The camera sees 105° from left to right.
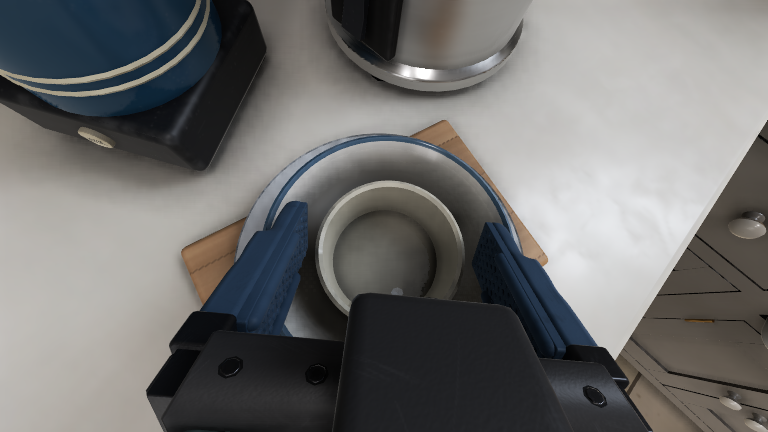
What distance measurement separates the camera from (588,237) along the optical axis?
255 mm

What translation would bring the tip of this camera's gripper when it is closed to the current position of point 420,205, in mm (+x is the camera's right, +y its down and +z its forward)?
(18, -16, 31)

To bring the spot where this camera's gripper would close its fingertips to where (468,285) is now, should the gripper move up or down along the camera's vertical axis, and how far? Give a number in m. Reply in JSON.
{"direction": "down", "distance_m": 0.035}

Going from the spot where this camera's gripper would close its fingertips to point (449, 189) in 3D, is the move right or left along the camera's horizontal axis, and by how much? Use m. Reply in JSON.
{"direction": "right", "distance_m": 0.038}

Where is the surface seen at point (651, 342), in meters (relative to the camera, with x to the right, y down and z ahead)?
(0.758, 0.359, 0.846)

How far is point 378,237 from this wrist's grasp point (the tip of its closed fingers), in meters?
0.05

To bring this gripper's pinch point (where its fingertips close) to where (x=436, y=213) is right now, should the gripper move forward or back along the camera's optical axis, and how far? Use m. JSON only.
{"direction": "forward", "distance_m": 0.024}

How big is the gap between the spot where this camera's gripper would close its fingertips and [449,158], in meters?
0.06

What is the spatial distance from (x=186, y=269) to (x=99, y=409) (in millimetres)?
97

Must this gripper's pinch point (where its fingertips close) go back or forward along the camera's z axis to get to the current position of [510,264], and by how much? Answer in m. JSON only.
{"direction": "back", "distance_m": 0.035}

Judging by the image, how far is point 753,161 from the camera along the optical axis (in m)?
0.41

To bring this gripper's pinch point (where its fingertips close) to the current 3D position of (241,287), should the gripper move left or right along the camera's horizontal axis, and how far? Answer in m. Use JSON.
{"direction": "left", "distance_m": 0.050}

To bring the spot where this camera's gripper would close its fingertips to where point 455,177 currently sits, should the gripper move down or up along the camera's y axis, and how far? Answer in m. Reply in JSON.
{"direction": "up", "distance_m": 0.034}

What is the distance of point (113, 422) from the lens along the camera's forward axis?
19.0cm

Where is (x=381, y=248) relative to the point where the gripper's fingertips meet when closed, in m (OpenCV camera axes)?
(-0.007, 0.012, 0.045)

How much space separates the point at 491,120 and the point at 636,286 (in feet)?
0.61

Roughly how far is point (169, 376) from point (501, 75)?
337mm

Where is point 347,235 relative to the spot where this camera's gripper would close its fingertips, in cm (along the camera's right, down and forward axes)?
(-3.0, 0.3, 4.5)

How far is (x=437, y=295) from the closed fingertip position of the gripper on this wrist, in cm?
4.7

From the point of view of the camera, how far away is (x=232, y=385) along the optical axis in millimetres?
59
